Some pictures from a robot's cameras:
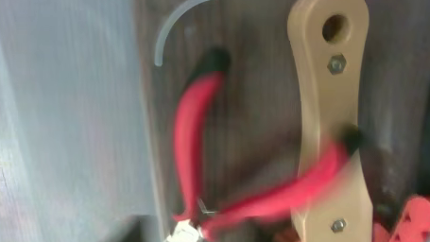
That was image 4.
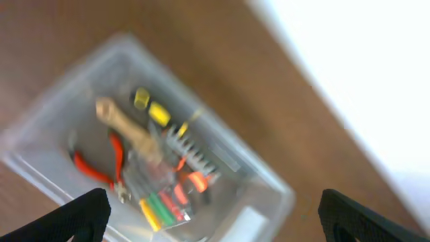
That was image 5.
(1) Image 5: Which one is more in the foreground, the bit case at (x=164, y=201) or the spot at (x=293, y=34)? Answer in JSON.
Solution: {"value": "bit case at (x=164, y=201)"}
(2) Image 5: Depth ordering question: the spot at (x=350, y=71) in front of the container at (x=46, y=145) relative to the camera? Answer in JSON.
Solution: {"value": false}
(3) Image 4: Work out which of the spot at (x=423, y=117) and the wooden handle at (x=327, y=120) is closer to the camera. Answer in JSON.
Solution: {"value": "wooden handle at (x=327, y=120)"}
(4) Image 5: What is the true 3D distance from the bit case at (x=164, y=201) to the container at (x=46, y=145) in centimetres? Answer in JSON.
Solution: {"value_cm": 19.2}
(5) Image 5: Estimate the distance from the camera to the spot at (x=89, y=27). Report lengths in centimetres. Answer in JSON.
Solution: {"value_cm": 33.6}
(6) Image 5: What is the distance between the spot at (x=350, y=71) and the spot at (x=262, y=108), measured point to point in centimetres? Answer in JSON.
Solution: {"value_cm": 16.4}
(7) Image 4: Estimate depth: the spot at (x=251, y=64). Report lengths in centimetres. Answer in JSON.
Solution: {"value_cm": 13.1}
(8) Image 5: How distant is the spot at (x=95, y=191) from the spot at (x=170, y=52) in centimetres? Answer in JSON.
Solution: {"value_cm": 31.8}
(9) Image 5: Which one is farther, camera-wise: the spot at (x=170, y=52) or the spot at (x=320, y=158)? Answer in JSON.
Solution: {"value": "spot at (x=320, y=158)"}
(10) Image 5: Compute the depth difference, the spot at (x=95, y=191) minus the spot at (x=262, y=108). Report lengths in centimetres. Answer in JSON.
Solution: {"value_cm": -32.6}
